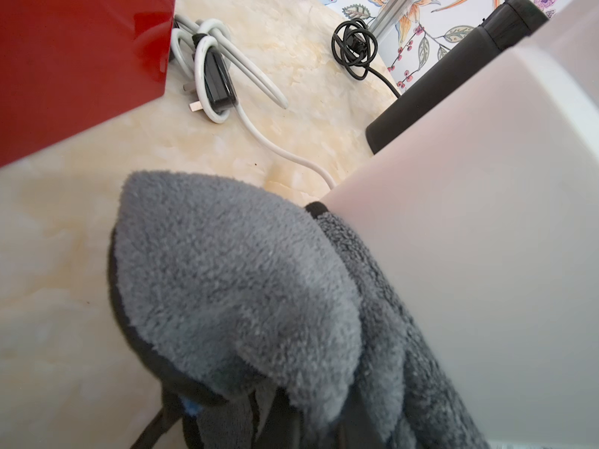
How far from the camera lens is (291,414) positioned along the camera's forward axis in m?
0.06

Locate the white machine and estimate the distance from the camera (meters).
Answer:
[507, 252], 0.060 meters

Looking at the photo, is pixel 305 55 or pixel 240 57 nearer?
pixel 240 57

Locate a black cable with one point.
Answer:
[353,42]

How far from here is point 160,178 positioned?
0.07 m

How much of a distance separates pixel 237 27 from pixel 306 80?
4.25 inches

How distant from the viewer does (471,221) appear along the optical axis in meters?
0.06

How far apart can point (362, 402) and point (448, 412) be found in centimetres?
2.3

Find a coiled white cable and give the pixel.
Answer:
[212, 59]

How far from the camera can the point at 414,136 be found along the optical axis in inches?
2.92

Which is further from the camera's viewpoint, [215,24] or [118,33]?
[215,24]

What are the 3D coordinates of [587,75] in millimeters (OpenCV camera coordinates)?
(60, -29, 47)

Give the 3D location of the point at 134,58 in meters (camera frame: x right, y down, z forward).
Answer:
(-0.106, -0.101, 0.170)

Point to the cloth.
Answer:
(235, 272)

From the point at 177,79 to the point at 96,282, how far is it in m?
0.17

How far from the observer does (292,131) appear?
301 millimetres

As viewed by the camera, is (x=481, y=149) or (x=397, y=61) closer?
(x=481, y=149)

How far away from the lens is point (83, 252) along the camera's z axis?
5.88 inches

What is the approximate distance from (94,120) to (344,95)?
360mm

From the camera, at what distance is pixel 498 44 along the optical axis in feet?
0.91

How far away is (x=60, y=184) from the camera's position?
156 millimetres
